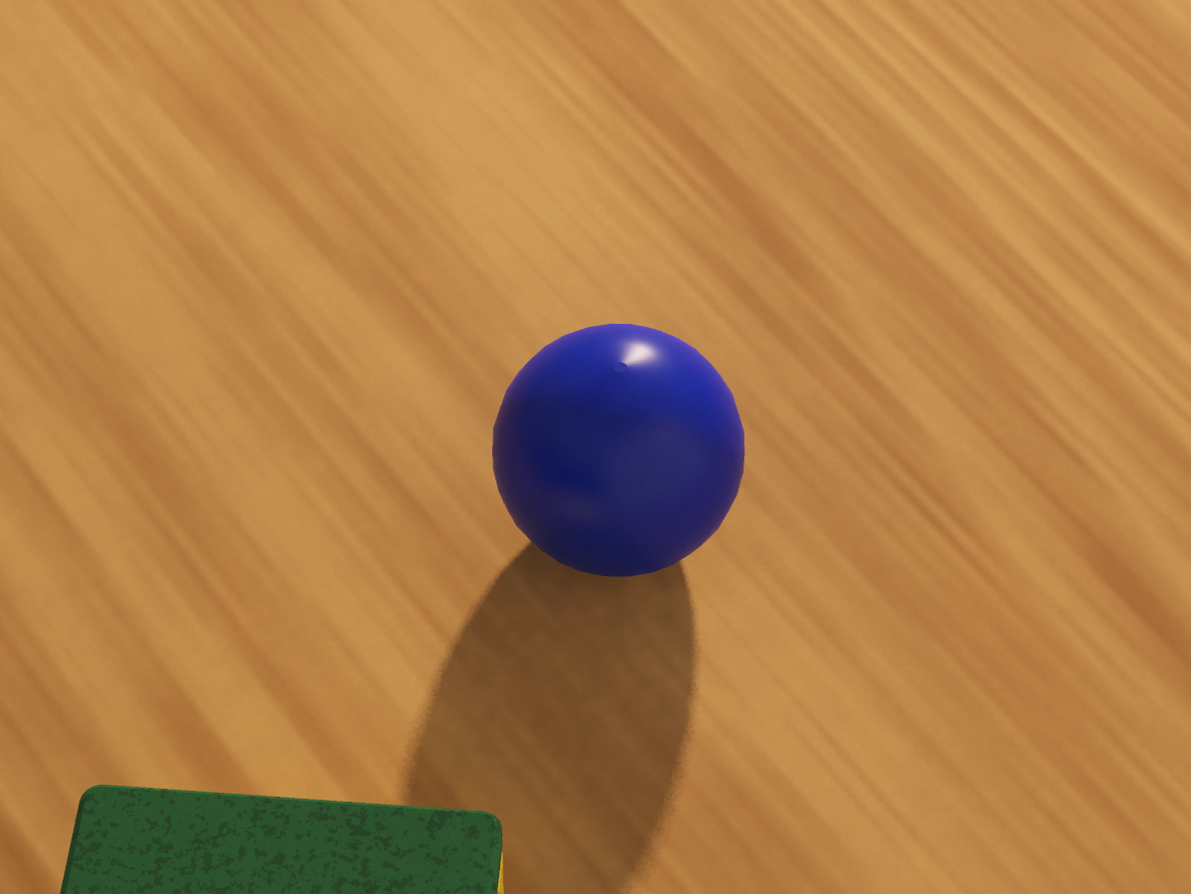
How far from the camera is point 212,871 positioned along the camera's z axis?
428 millimetres

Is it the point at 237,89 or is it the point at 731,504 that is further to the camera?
the point at 237,89

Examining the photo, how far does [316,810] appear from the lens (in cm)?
43.5

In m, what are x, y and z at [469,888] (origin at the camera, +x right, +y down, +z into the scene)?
(-0.017, 0.060, 0.427)

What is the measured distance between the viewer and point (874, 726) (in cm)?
48.7

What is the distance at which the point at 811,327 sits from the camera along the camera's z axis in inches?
21.20

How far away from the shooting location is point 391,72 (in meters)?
0.576

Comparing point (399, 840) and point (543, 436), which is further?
point (543, 436)

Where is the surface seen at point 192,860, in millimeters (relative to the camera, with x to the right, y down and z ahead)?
(-55, 56, 429)

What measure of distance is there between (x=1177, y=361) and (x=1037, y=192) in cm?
4.4

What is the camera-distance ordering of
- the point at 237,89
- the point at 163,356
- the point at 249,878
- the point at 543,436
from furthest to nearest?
the point at 237,89 → the point at 163,356 → the point at 543,436 → the point at 249,878

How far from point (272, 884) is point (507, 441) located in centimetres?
8.9

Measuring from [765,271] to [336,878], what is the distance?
6.37 inches

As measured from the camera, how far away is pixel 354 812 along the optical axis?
43.4 centimetres

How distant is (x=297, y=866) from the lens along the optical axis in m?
0.429

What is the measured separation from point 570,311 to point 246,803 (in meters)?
0.135

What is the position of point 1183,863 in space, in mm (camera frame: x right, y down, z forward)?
(88, 62, 472)

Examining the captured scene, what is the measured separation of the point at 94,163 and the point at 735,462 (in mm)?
143

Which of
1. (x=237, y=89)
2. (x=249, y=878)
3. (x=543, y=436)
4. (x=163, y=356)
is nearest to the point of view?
(x=249, y=878)

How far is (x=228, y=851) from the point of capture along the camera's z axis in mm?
430

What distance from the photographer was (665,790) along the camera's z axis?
1.572 feet

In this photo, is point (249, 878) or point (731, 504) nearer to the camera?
point (249, 878)
